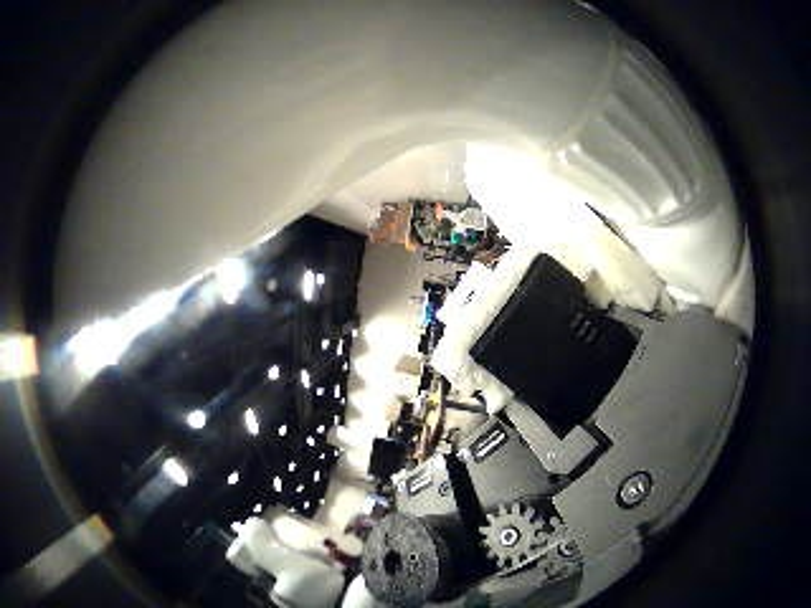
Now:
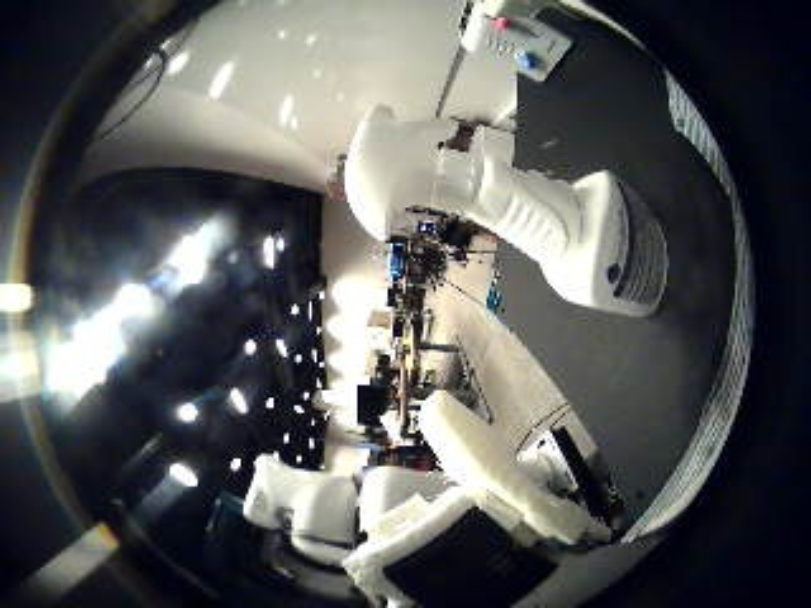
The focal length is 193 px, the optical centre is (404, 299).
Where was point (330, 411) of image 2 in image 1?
[343, 449]
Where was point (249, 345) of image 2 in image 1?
[272, 370]
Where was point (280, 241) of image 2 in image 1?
[318, 275]
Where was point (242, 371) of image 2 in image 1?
[259, 391]
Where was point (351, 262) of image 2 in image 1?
[388, 303]
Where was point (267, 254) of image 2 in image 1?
[304, 285]
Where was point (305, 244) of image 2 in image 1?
[343, 282]
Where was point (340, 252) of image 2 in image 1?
[378, 293]
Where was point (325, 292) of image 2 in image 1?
[358, 330]
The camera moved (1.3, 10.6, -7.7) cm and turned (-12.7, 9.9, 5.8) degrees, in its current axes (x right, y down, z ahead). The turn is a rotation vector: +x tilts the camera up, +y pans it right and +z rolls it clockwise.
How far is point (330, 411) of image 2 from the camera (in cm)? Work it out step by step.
In image 1: (343, 449)
Lens distortion: too large to triangulate
Estimated depth ≈ 659.6 cm
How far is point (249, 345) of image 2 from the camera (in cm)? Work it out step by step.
In image 1: (272, 370)
Lens distortion: too large to triangulate
Estimated depth ≈ 328.0 cm
